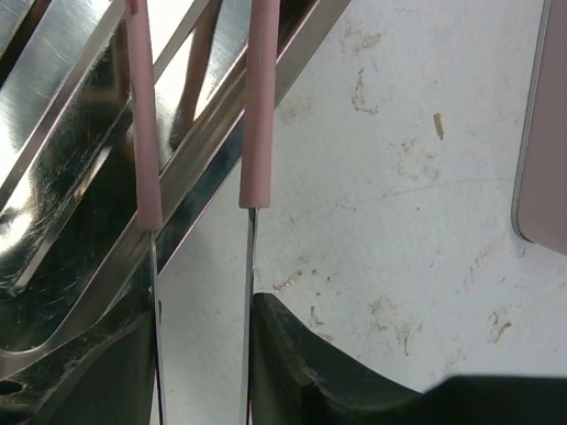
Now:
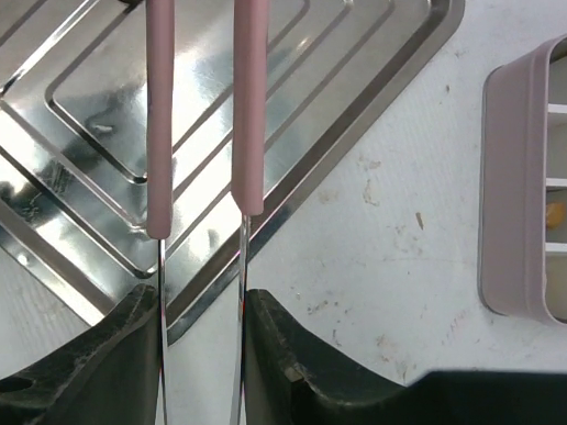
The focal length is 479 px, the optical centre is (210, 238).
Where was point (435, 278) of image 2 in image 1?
[455, 209]
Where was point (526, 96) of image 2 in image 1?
out of view
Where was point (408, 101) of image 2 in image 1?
out of view
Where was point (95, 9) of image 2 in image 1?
out of view
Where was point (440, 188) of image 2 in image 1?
[473, 67]
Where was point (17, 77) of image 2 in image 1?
out of view
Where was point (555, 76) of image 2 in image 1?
out of view
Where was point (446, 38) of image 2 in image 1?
out of view
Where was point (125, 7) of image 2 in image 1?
out of view
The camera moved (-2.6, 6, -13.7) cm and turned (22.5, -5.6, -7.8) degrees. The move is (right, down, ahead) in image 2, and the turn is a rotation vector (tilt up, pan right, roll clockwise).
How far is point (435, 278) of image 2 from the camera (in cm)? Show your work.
Match in image 1: (455, 209)
Lens distortion: small
Without the rotation = (455, 209) rotated by (-22.5, 5.6, 7.8) degrees = (527, 450)
Shift in y = 450 - 278 = 172 px
Pixels from centre = 450 - 238 = 212 px
Depth = (focal length * move down - pixels from centre * move ahead) / shift = (479 * 6 - 212 * (-13.7)) / 172 = (2874 - (-2904.4)) / 172 = 5778.4 / 172 = 33.6 cm
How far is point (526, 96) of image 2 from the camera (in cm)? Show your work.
Match in image 1: out of view, so can't triangulate
Estimated depth ~ 30.1 cm
